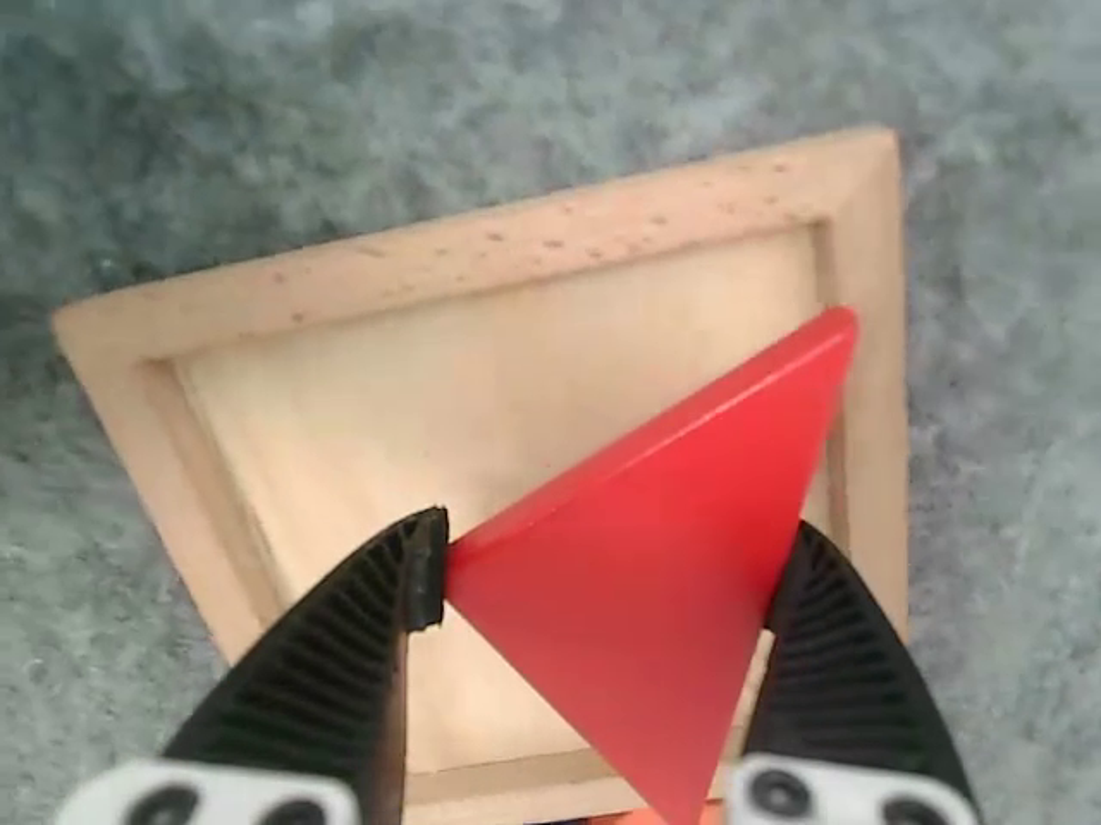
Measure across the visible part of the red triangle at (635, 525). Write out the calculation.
True size ≈ 3.8 cm
Edges: (534, 492), (777, 573)
Size in pixels = sqrt((777 - 534)^2 + (573 - 492)^2) = 256 px
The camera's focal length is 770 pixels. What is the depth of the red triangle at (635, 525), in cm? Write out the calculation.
Depth = focal length * true size / size in pixels = 770 * 3.8 / 256 = 11.4 cm
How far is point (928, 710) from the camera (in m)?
0.086
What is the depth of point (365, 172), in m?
0.119
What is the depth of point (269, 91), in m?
0.114
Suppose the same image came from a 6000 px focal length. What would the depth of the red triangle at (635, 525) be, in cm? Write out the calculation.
Depth = focal length * true size / size in pixels = 6000 * 3.8 / 256 = 89.1 cm
